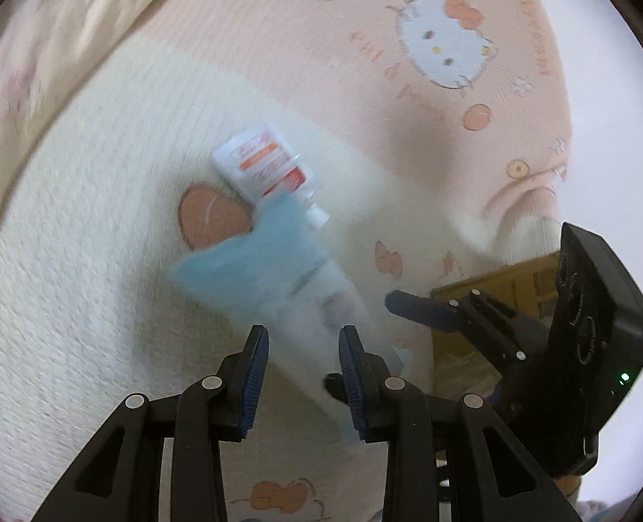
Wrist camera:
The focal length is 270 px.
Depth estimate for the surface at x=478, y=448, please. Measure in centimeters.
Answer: 4.8 cm
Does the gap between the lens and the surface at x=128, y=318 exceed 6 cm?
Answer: Yes
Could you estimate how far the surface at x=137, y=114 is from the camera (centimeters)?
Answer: 13.7 cm
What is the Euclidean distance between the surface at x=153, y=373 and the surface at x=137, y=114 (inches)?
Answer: 6.9 in
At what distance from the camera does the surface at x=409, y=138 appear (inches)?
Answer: 14.3 in
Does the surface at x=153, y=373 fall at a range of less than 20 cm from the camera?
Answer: Yes
